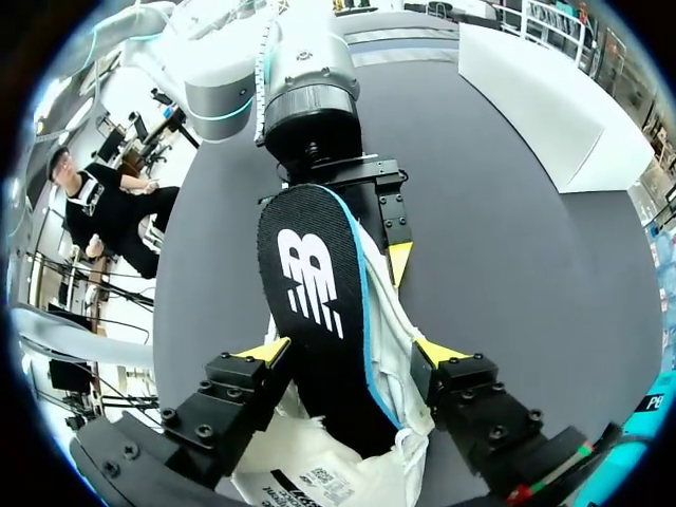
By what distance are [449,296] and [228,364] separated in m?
0.187

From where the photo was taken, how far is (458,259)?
20.5 cm

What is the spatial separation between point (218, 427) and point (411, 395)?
11.7 centimetres

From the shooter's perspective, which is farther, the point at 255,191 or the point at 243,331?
the point at 255,191

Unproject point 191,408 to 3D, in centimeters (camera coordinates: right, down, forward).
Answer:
(-6.0, 5.5, 5.2)

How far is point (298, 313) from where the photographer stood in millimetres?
121

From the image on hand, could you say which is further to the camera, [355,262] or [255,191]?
[255,191]

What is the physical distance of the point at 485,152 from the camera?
0.799 ft

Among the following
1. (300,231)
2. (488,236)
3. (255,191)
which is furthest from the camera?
(255,191)

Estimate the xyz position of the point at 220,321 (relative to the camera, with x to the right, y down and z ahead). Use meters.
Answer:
(-0.167, 0.078, 0.236)

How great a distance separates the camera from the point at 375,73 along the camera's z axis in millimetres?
377

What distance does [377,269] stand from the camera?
5.56 inches

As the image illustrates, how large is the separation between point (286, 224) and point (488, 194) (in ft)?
0.761

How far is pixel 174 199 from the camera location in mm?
1058

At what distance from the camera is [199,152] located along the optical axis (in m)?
0.419

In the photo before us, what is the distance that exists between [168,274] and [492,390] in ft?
1.462

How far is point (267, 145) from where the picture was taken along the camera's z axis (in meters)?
0.127

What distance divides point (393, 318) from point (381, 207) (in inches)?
3.64

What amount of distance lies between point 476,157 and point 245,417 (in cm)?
34.0

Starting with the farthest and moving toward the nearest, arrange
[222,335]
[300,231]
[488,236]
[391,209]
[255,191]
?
[255,191]
[222,335]
[488,236]
[391,209]
[300,231]

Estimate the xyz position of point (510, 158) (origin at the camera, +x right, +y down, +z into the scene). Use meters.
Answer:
(0.224, -0.144, 0.233)

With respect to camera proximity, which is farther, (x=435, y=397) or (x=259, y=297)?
(x=259, y=297)

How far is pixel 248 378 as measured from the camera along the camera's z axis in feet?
0.246
